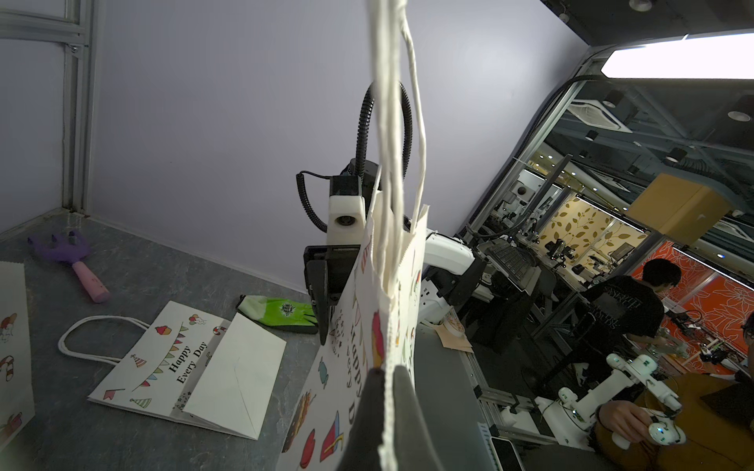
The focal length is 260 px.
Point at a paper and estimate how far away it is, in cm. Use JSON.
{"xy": [231, 393], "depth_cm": 50.8}
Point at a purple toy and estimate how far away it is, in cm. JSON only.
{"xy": [69, 251], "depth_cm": 55.4}
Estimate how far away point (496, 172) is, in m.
0.782
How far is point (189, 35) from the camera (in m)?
0.562
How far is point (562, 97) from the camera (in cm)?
68.0
